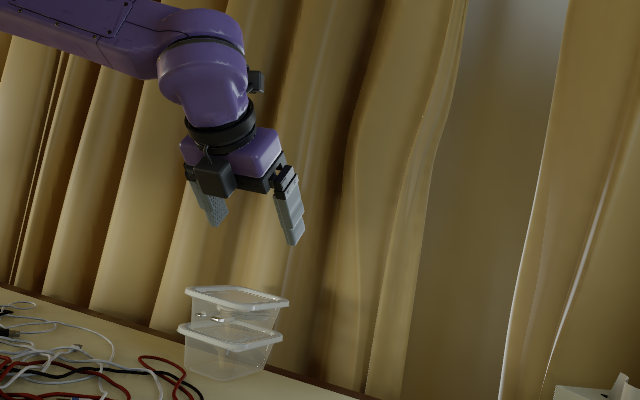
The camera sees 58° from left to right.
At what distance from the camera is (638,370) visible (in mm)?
731

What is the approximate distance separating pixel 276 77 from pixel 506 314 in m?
0.55

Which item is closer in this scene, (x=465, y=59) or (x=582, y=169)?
(x=582, y=169)

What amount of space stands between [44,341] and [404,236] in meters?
0.49

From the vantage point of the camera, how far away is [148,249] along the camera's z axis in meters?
0.94

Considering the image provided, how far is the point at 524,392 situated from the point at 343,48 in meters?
0.57

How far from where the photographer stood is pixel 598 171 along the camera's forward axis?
69.1 cm

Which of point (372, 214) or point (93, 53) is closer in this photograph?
point (93, 53)

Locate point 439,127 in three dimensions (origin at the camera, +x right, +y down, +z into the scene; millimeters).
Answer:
(173, -105, 833)

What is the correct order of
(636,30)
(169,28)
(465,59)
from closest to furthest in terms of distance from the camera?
(169,28)
(636,30)
(465,59)

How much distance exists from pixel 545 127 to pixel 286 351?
562 mm

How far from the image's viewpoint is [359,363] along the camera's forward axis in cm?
83.1

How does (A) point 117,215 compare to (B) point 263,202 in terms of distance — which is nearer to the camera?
(B) point 263,202

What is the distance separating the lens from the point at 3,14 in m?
0.52

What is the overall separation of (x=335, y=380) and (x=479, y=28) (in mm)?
642

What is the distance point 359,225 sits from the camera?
849 millimetres

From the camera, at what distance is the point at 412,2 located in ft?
2.82

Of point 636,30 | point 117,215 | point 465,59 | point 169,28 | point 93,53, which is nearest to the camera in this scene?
point 169,28

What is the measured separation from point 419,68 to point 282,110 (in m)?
0.22

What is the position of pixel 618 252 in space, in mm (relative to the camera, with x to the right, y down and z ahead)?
(350, 62, 674)

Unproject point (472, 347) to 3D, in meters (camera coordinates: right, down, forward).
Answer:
(0.254, 0.246, 0.957)

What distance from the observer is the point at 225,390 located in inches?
26.10

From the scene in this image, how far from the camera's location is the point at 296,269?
35.52 inches
